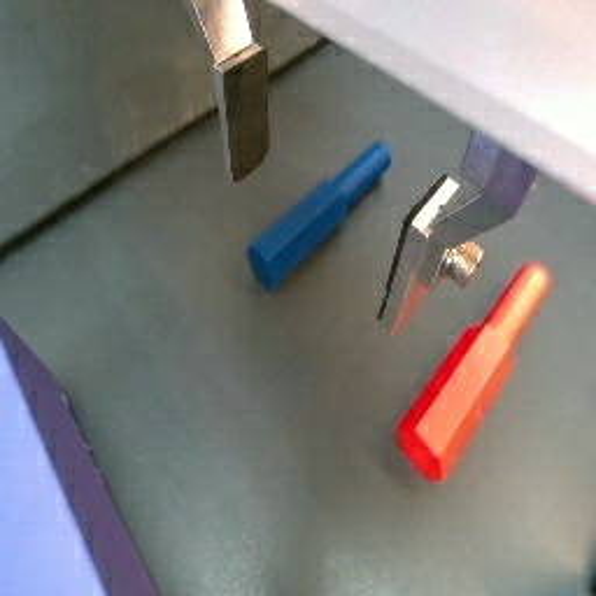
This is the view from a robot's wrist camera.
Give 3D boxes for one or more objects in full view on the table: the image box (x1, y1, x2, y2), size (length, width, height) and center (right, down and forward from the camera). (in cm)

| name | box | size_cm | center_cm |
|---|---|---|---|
| red plastic peg | [396, 263, 552, 482] | [10.1, 2.3, 2.0] | [8.4, 2.1, 16.9] |
| blue plastic peg | [247, 142, 391, 291] | [10.0, 1.8, 2.0] | [1.7, -3.5, 20.6] |

